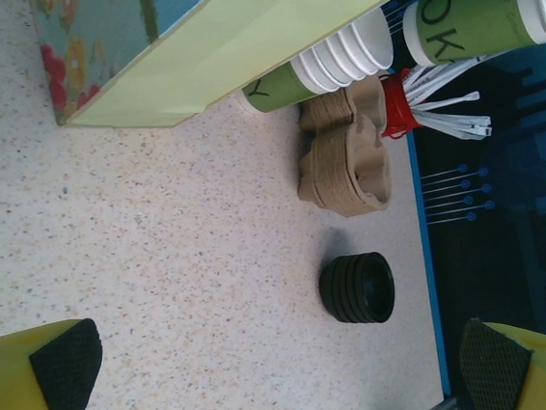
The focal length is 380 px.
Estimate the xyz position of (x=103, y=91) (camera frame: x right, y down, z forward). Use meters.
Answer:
(-0.113, -0.076, 0.250)

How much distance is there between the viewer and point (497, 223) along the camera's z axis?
2.522 feet

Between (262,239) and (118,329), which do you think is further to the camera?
(262,239)

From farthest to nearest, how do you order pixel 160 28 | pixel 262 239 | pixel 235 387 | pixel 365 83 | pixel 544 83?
pixel 544 83, pixel 365 83, pixel 262 239, pixel 235 387, pixel 160 28

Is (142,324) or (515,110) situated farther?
(515,110)

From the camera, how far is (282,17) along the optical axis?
0.217m

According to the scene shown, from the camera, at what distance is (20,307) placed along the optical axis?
0.256 metres

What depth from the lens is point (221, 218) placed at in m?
0.405

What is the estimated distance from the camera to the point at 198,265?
370 millimetres

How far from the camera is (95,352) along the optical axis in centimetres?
9.2

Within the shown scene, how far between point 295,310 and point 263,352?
0.233ft

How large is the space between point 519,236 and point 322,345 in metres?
0.509

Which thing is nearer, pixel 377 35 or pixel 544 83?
pixel 377 35

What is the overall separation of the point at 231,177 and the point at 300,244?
0.136 metres

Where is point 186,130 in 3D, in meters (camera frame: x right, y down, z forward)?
(-0.090, -0.078, 0.393)

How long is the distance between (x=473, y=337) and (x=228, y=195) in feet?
1.139

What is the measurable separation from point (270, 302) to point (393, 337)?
0.992ft

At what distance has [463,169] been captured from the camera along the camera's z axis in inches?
32.72

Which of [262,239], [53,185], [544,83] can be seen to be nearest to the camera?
[53,185]

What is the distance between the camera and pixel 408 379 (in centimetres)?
63.7

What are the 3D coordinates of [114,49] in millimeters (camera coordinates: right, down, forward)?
(-99, -97, 233)

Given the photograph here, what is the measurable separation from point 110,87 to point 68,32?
0.067 metres

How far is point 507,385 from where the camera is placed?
7.5cm
